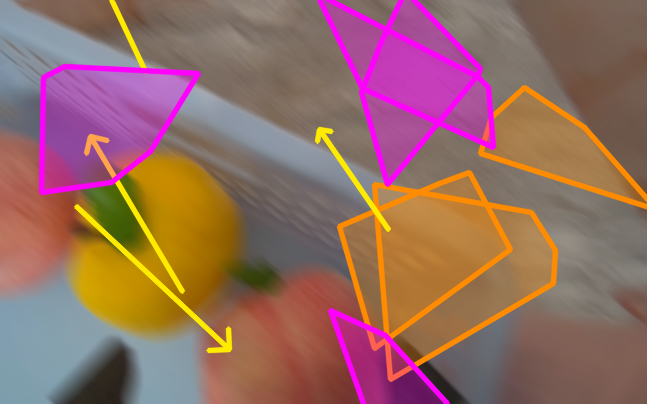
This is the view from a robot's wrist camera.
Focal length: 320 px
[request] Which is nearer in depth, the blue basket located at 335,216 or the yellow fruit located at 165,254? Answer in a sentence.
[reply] Of the blue basket located at 335,216 and the yellow fruit located at 165,254, the lower depth value goes to the yellow fruit.
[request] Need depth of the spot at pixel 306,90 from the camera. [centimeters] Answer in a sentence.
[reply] The spot at pixel 306,90 is at a depth of 21.0 cm.
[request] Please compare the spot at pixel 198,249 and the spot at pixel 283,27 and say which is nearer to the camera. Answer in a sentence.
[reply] The spot at pixel 198,249 and the spot at pixel 283,27 differ in depth, and the closer of them is the spot at pixel 198,249.
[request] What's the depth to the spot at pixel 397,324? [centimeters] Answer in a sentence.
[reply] Seen from the camera, the spot at pixel 397,324 lies at a depth of 17.1 cm.
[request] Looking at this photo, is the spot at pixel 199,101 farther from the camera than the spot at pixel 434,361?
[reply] no
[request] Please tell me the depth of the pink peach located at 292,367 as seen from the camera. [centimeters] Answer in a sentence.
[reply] The camera's distance to the pink peach located at 292,367 comes out to 11.4 cm.
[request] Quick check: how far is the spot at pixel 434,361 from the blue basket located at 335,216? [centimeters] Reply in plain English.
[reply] Straight-line distance, the spot at pixel 434,361 to the blue basket located at 335,216: 6.3 cm.
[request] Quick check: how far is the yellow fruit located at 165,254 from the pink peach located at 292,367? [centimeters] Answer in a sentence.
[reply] In the real scene, the yellow fruit located at 165,254 and the pink peach located at 292,367 are separated by 5.9 cm, point to point.
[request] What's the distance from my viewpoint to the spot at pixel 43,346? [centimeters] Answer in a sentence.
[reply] From the viewpoint of this photo, the spot at pixel 43,346 is 14.4 cm away.
